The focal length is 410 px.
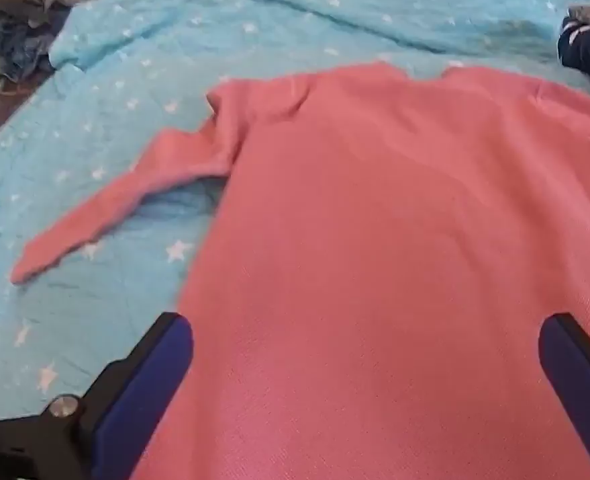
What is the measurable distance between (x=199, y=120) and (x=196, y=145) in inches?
4.23

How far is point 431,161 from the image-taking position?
0.316m

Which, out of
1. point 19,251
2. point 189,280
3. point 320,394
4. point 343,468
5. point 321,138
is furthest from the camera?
point 19,251

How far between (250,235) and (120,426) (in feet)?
0.673

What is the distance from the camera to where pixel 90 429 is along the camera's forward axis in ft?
0.222

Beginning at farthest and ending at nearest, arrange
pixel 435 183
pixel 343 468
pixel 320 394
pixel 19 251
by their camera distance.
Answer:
pixel 19 251 > pixel 435 183 > pixel 320 394 > pixel 343 468

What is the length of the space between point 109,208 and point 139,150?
14.0cm

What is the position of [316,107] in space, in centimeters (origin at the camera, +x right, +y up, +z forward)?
(1.9, 12.6, 38.3)

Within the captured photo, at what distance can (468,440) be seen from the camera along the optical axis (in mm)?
171

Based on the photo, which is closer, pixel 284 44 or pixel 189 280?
pixel 189 280

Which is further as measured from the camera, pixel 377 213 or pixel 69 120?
pixel 69 120

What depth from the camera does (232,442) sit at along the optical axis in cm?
18.9

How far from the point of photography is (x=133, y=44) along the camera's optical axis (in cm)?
80.3

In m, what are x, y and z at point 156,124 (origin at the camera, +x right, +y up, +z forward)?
(-0.184, 0.145, 0.503)

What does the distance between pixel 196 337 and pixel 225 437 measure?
0.064 m

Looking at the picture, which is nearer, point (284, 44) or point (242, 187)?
point (242, 187)

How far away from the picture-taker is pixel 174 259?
294 mm

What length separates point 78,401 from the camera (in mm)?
75

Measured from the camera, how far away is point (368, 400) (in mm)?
196

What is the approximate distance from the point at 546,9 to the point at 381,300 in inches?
31.81

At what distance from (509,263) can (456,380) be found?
3.56 inches

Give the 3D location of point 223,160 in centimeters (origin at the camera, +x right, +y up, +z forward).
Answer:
(-5.8, 6.3, 32.6)

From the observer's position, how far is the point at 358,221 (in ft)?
0.920
